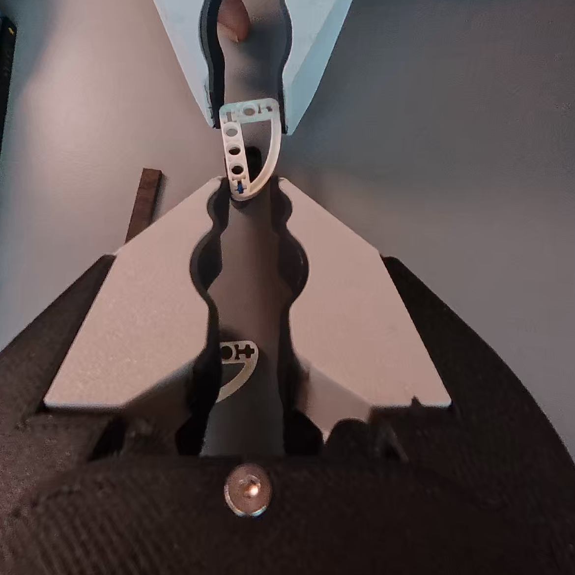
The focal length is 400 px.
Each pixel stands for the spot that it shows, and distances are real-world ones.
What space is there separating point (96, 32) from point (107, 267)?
0.485 ft

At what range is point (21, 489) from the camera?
2.20 inches

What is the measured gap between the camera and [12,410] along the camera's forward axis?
63 mm

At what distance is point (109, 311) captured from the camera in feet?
0.26

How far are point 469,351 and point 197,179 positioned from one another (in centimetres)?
12.1

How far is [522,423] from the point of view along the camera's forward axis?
7.0 centimetres

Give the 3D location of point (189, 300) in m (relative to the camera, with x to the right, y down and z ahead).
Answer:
(-0.021, 0.002, 0.083)

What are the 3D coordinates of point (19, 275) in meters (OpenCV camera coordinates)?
(-0.108, -0.006, 0.150)

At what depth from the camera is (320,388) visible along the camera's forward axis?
73 mm

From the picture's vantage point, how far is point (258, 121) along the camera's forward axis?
161 mm

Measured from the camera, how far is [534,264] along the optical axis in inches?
6.47

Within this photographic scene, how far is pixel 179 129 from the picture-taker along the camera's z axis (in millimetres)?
161

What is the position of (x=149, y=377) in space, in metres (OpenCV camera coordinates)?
(-0.024, 0.014, 0.069)

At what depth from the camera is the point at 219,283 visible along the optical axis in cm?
15.6
